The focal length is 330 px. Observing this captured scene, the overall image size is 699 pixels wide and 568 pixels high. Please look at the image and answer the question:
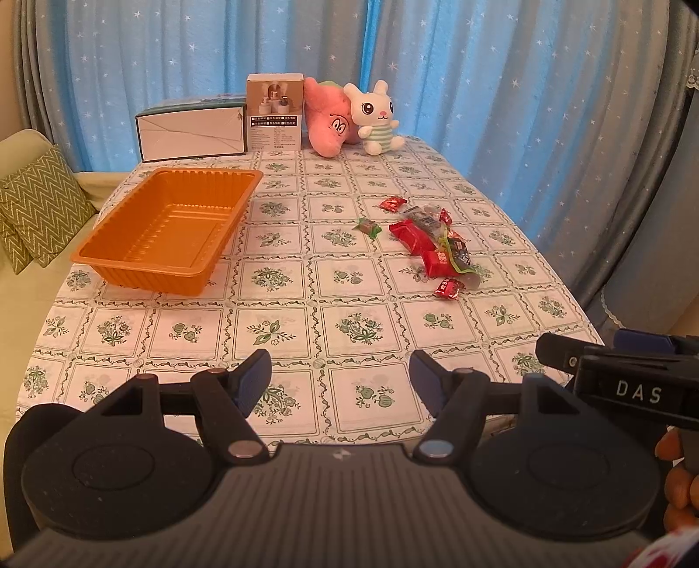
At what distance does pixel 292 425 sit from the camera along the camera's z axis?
278 mm

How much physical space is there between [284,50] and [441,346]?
952 mm

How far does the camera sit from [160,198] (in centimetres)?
51.1

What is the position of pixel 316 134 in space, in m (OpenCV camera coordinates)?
(-0.057, -0.332, 0.716)

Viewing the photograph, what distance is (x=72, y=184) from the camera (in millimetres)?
936

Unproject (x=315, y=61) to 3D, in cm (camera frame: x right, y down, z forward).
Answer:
(-7.6, -64.7, 83.1)

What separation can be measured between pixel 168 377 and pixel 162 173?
0.382 meters

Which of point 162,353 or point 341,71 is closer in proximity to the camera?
point 162,353

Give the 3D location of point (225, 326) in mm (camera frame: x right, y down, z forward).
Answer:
(-132, 58, 354)

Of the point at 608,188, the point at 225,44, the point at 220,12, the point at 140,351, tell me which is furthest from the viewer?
the point at 608,188

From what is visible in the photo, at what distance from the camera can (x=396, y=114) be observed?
2.944 feet

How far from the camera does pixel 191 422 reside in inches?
10.04

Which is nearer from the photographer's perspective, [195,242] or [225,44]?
[195,242]

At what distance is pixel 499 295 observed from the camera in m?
0.431

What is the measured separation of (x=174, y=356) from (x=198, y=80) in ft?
3.187

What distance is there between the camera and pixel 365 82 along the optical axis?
843 millimetres

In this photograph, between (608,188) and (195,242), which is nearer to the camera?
(195,242)

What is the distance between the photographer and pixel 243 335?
348mm

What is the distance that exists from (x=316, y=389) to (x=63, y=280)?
101.5 cm

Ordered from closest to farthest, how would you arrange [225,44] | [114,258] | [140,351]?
[140,351], [114,258], [225,44]

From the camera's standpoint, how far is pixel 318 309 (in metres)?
0.387

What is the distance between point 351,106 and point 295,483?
2.596 feet

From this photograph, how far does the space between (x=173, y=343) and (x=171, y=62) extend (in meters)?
1.009
